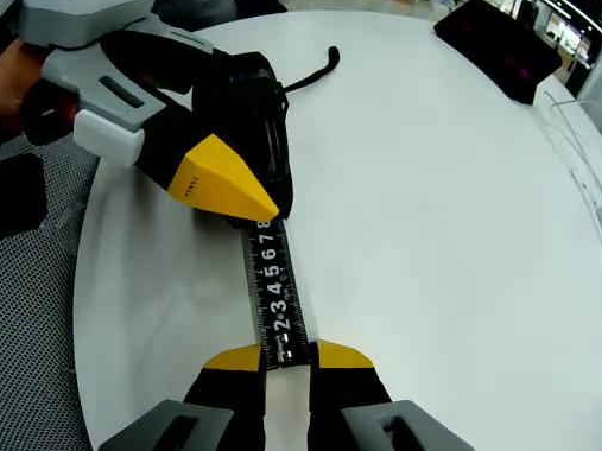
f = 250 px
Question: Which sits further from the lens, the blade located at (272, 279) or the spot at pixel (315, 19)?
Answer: Between the spot at pixel (315, 19) and the blade located at (272, 279), the one lying at greater depth is the spot at pixel (315, 19).

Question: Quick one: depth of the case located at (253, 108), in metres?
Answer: In this image, the depth of the case located at (253, 108) is roughly 0.115 metres.

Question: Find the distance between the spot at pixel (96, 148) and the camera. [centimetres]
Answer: Along the camera's viewing axis, the spot at pixel (96, 148) is 7.9 centimetres out.

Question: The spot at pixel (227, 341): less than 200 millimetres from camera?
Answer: yes

